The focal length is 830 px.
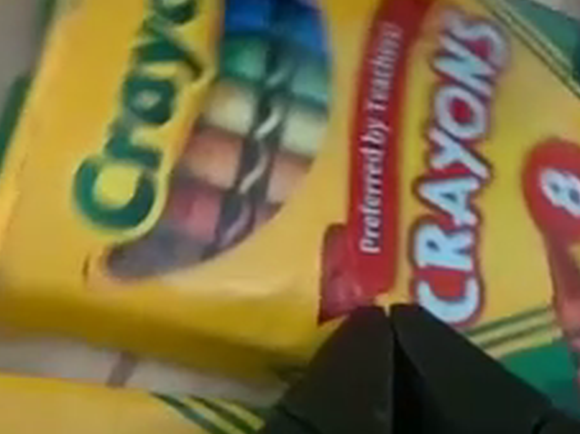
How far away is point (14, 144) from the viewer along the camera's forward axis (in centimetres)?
9.6

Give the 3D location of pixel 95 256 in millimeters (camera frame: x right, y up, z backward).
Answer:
(-22, -4, -94)

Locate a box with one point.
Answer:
[284, 146]

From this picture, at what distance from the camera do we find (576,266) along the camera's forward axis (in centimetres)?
11.8

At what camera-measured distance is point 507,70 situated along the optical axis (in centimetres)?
12.3

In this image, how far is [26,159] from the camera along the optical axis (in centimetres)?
9.5

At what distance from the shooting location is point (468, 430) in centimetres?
7.2

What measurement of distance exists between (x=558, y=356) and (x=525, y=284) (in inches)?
0.43

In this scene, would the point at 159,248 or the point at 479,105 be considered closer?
the point at 159,248

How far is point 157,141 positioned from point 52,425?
34 millimetres

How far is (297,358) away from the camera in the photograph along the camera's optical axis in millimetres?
102

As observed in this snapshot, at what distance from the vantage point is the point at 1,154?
0.099 m

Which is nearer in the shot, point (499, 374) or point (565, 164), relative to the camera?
point (499, 374)

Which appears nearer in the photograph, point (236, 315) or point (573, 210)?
point (236, 315)

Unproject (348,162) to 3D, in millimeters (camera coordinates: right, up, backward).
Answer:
(8, 7, -107)

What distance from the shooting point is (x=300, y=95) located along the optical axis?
4.25 inches

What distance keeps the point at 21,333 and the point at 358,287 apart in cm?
4.0
